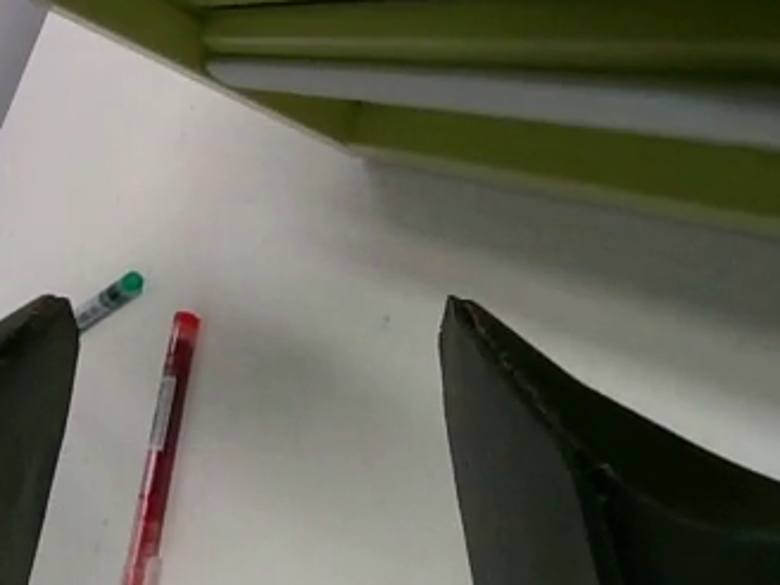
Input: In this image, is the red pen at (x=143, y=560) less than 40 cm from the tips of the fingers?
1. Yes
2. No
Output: 1. Yes
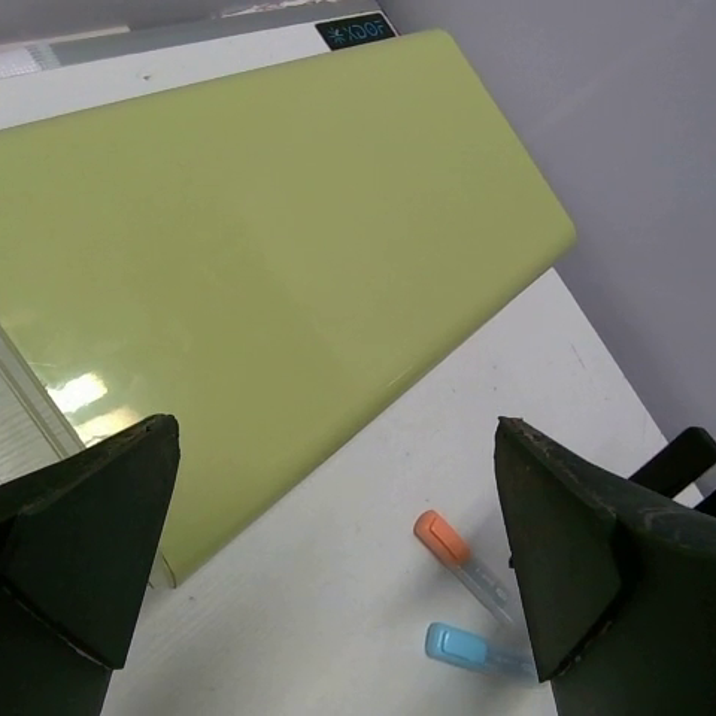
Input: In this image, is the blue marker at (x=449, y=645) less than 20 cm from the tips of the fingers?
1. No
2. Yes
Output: 1. No
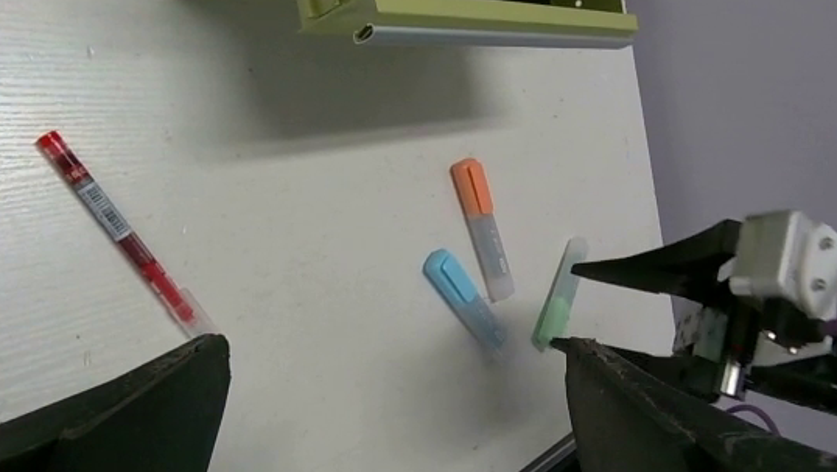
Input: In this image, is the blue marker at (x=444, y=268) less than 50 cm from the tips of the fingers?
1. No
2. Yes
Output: 2. Yes
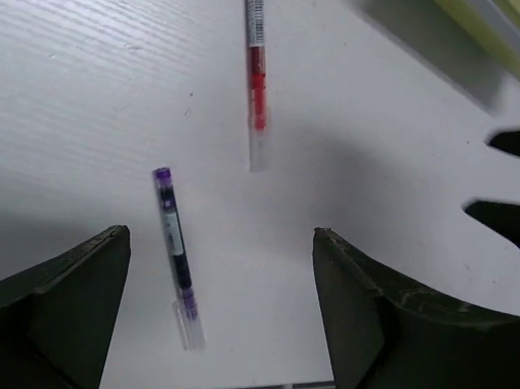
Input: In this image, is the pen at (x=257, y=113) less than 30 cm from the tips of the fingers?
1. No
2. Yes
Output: 2. Yes
